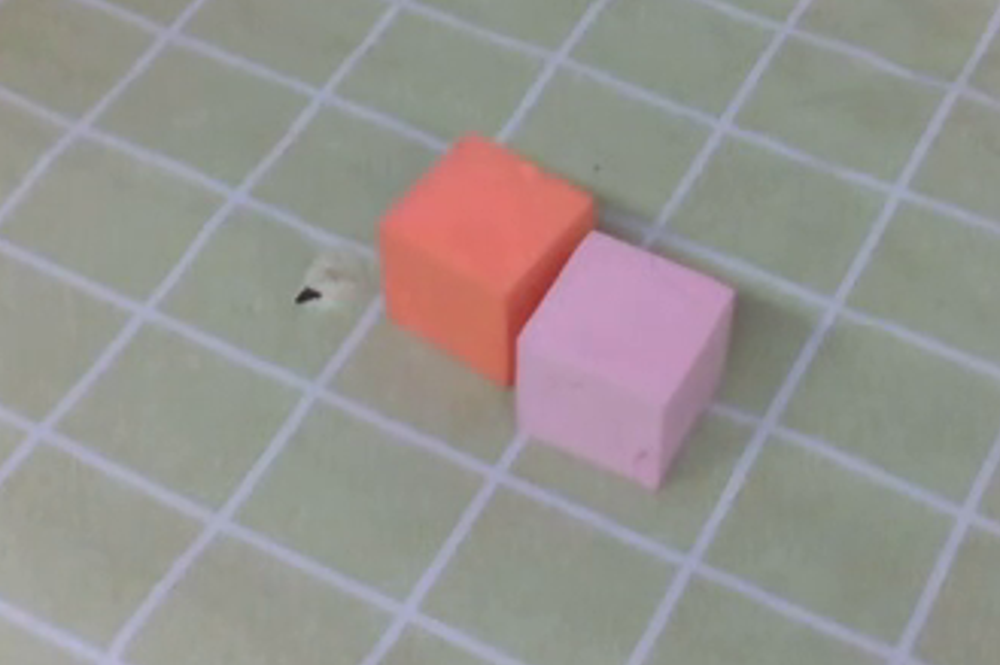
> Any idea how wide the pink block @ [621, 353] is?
4.3 cm
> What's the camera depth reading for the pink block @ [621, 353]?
39.0 cm
